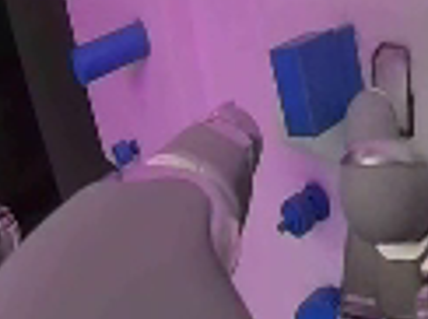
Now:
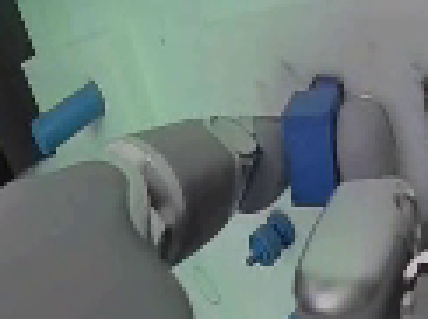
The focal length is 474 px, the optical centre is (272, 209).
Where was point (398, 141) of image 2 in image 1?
out of view
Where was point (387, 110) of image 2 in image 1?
out of view
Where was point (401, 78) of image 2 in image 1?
out of view
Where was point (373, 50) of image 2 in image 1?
out of view
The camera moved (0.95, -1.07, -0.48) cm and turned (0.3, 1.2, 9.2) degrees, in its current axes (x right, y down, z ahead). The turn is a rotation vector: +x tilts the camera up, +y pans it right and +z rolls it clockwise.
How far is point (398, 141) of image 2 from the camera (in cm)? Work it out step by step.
Match in image 1: out of view, so can't triangulate
Estimated depth: about 12.4 cm
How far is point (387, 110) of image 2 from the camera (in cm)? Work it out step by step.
Match in image 1: out of view, so can't triangulate
Estimated depth: about 12.1 cm
